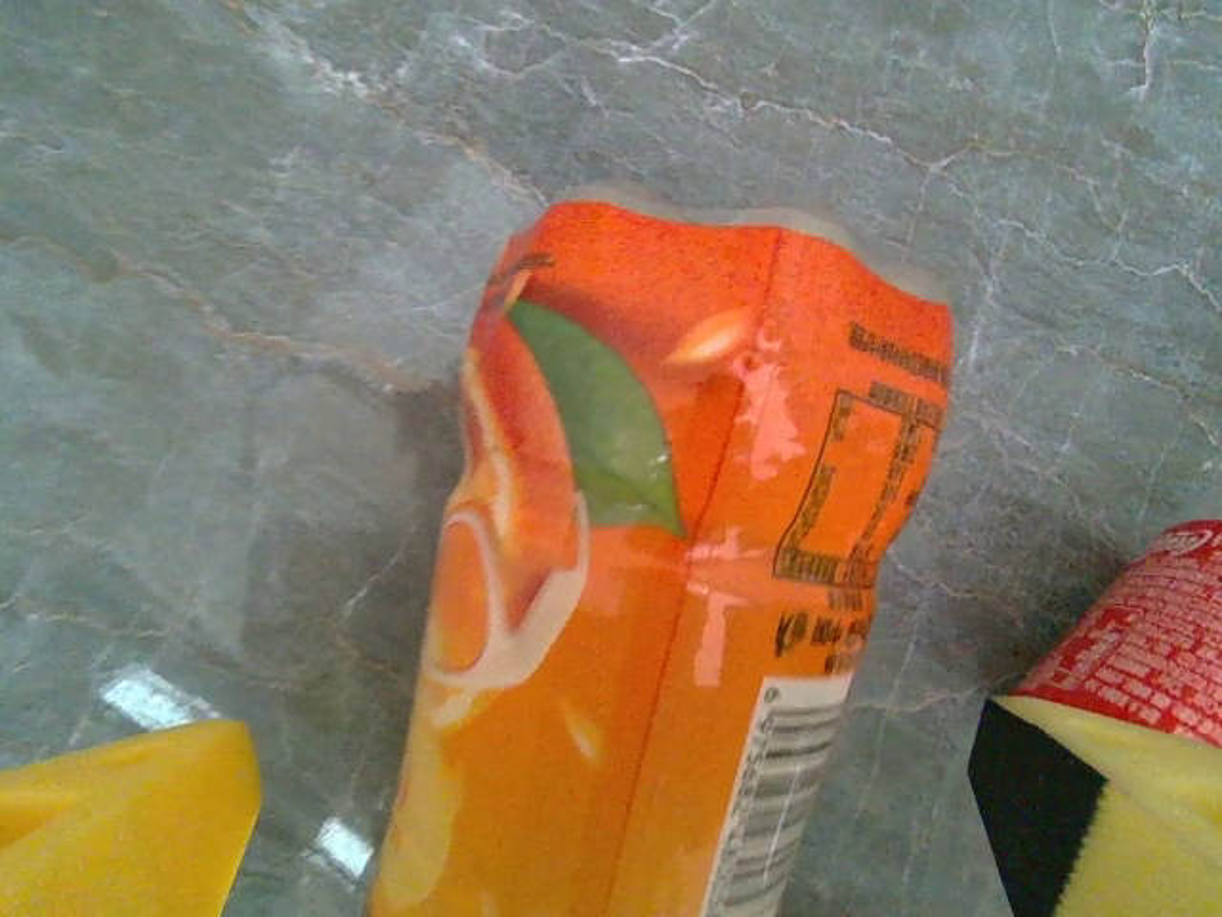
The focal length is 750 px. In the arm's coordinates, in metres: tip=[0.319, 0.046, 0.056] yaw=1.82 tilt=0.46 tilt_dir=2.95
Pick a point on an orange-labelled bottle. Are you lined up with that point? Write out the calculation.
Orange-labelled bottle: at (667, 629)
Where the gripper would land: (611, 738)
Gap right in the image ≈ 0.003 m
Gap up in the image ≈ 0.018 m
Image right, in the arm's axes = (cos(yaw), sin(yaw)) = (cos(1.82), sin(1.82)) = (-0.247, 0.969)
Image up, in the arm's axes = (-sin(yaw), cos(yaw)) = (-0.969, -0.247)
Move = gap right × image right + gap up × image up = 0.003 × (-0.247, 0.969) + 0.018 × (-0.969, -0.247) = (-0.018, -0.002) m
Target = tip + move = (0.319, 0.046) + (-0.018, -0.002) = (0.301, 0.044) m
Distance to move = √((-0.018)² + (-0.002)²) = 0.018 m
Lined up (within 0.02 m)? 0.018 < 0.02, so yes
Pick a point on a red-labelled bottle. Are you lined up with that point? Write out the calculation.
Red-labelled bottle: at (1148, 640)
Where the gripper would land: (611, 738)
Gap right in the image ≈ 0.090 m
Gap up in the image ≈ 0.003 m
Image right, in the arm's axes = (cos(yaw), sin(yaw)) = (cos(1.82), sin(1.82)) = (-0.247, 0.969)
Image up, in the arm's axes = (-sin(yaw), cos(yaw)) = (-0.969, -0.247)
Move = gap right × image right + gap up × image up = 0.090 × (-0.247, 0.969) + 0.003 × (-0.969, -0.247) = (-0.025, 0.086) m
Target = tip + move = (0.319, 0.046) + (-0.025, 0.086) = (0.294, 0.132) m
Distance to move = √((-0.025)² + 0.086²) = 0.090 m
Lined up (within 0.02 m)? 0.090 ≥ 0.02, so no
